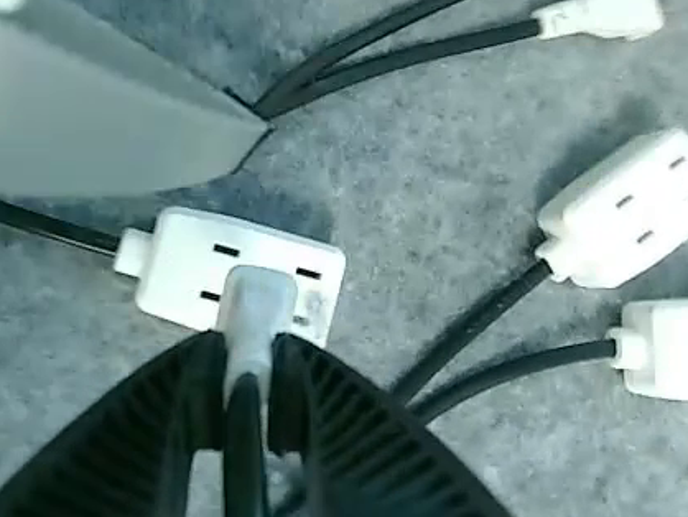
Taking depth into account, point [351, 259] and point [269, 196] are 31 mm apart.
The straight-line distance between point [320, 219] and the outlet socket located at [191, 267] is 45 mm.
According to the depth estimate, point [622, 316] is 240 mm from the camera.
